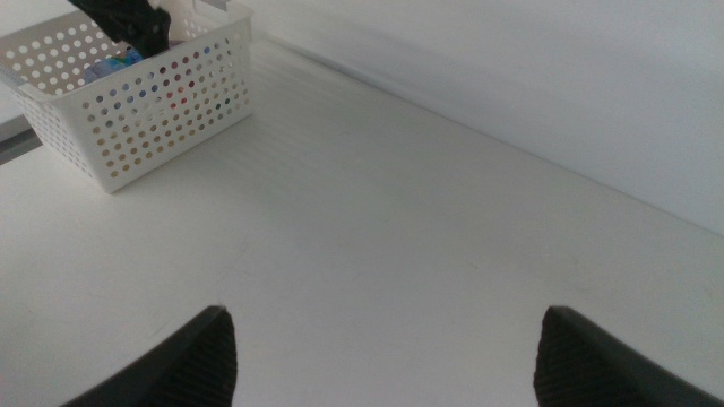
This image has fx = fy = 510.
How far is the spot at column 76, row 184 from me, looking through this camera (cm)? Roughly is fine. 62 cm or so.
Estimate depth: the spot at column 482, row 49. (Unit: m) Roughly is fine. 0.64 m from the camera.
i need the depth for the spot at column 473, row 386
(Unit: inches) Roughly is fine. The spot at column 473, row 386 sits about 17 in away.
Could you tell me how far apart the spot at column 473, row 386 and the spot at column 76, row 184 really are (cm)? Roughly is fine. Straight line: 51 cm.
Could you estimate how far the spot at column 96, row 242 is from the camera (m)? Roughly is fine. Roughly 0.55 m.
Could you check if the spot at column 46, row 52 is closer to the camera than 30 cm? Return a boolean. false
